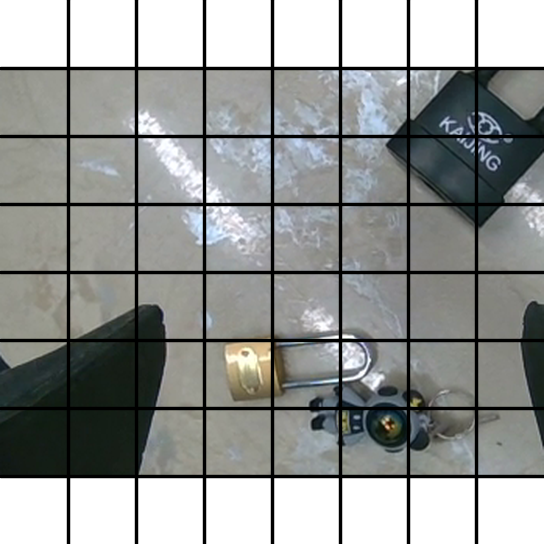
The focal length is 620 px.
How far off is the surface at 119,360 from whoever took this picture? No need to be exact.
12 cm.
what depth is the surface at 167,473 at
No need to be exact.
34 cm.
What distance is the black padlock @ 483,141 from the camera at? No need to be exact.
25 cm.
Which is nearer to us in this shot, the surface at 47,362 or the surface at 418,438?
The surface at 47,362.
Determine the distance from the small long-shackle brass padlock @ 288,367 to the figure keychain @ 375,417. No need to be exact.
5 cm.
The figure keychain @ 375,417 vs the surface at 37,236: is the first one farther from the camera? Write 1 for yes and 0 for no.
0
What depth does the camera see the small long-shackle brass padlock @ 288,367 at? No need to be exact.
31 cm.
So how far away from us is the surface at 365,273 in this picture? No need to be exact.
30 cm.
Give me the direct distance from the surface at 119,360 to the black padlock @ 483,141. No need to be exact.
19 cm.
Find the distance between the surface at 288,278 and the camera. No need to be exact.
31 cm.
